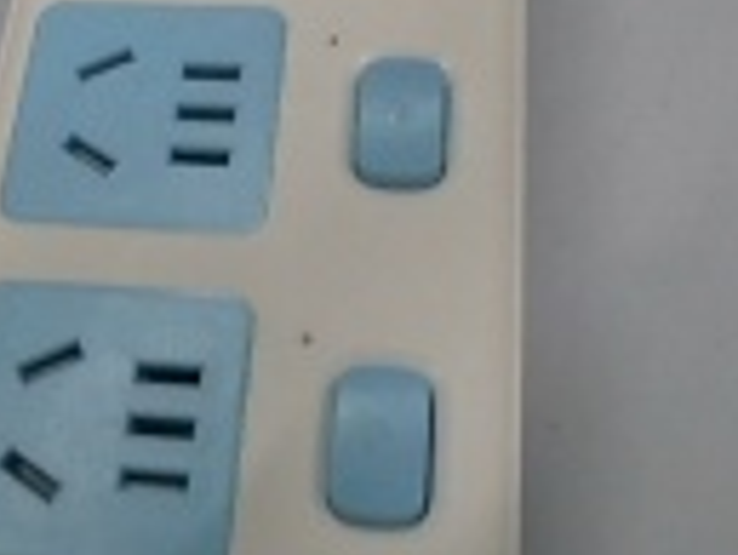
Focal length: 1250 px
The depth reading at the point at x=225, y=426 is 14 centimetres.
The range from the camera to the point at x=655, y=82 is 19 centimetres.
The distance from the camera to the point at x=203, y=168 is 16 centimetres.
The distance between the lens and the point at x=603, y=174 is 19 centimetres.
